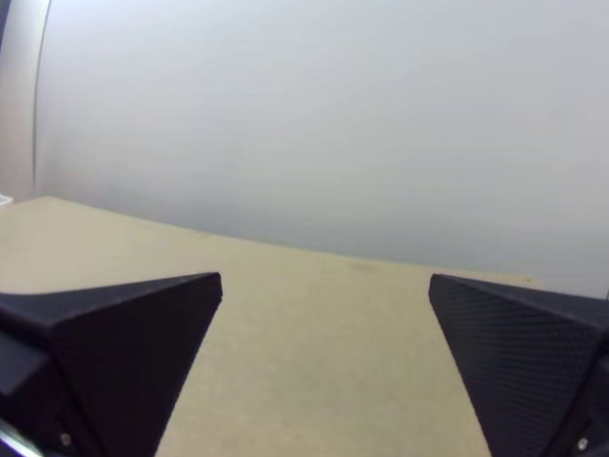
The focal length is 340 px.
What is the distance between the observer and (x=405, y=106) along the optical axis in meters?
0.590

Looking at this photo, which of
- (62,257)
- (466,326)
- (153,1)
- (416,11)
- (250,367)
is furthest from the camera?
(153,1)

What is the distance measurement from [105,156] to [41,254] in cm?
49.1

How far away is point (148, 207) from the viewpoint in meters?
0.823

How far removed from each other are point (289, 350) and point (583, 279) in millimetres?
690

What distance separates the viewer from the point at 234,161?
719mm

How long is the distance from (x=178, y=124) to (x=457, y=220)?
0.660 m

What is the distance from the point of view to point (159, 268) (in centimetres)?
46.0

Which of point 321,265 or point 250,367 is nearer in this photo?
point 250,367

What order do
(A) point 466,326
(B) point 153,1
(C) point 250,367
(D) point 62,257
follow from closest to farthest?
(A) point 466,326 → (C) point 250,367 → (D) point 62,257 → (B) point 153,1

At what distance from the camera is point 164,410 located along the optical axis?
0.237 ft

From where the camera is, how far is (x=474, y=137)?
1.862ft

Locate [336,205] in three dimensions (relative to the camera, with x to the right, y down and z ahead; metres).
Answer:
(0.065, -0.048, 0.680)

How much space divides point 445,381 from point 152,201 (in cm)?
78.5

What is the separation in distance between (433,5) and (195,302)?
26.82 inches

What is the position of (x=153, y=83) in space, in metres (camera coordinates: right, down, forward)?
(-0.386, -0.352, 0.728)

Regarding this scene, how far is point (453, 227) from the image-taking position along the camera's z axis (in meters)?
0.626

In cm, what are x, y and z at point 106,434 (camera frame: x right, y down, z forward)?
(-4.0, 4.2, 4.9)

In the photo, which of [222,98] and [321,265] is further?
[222,98]

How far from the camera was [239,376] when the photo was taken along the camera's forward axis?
0.272 m

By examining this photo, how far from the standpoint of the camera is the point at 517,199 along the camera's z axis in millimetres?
572

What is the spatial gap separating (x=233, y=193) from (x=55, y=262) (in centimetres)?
42.0

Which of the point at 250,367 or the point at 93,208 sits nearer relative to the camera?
the point at 250,367
